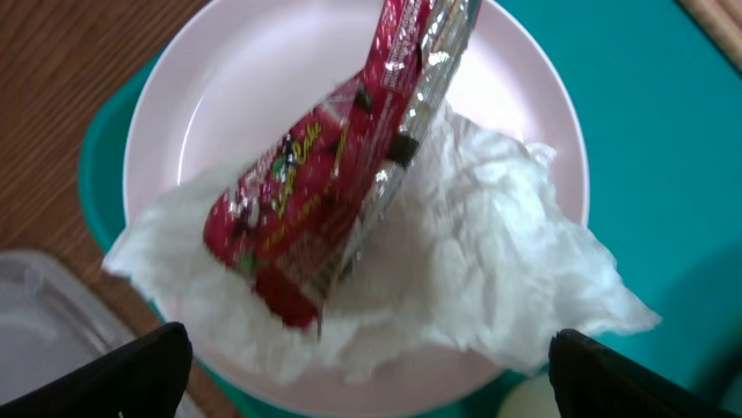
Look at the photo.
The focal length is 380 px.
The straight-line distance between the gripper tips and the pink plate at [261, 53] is 12.5 cm.
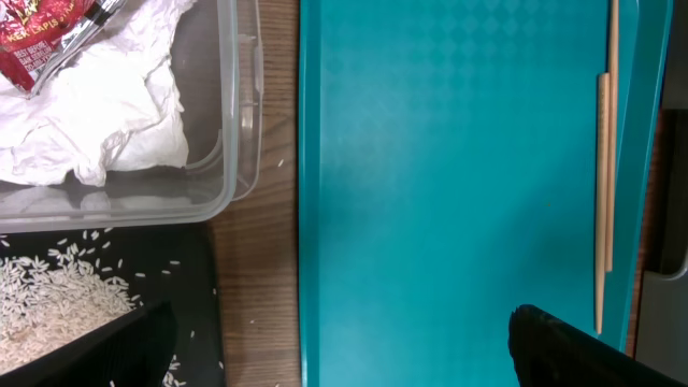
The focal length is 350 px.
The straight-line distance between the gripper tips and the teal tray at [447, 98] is 23.2 cm.
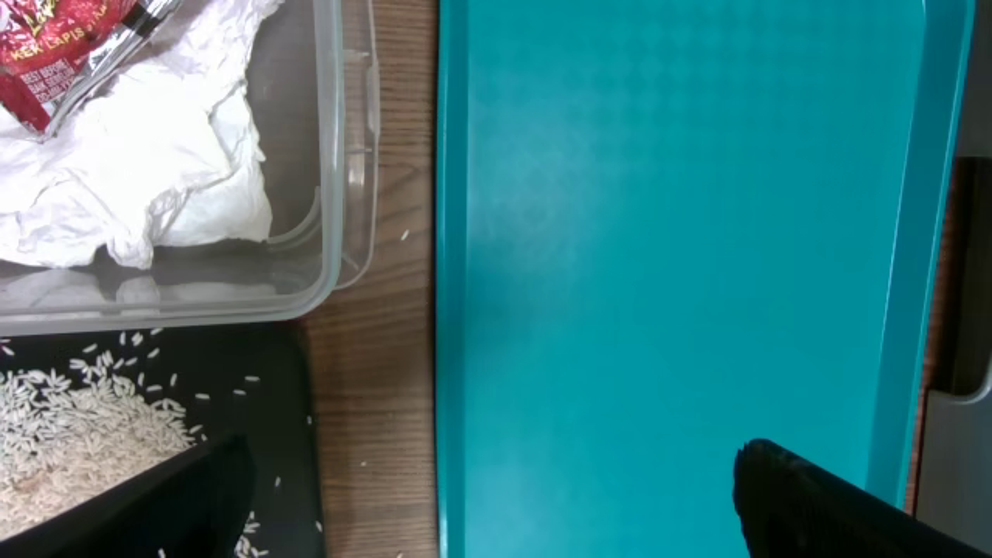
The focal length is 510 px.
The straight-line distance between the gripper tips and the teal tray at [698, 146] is 24.8 cm.
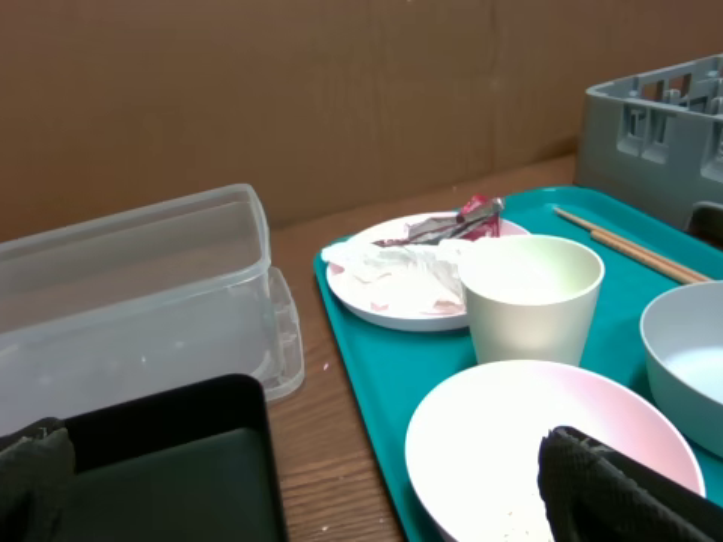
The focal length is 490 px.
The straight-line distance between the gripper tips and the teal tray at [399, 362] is 27.6 cm.
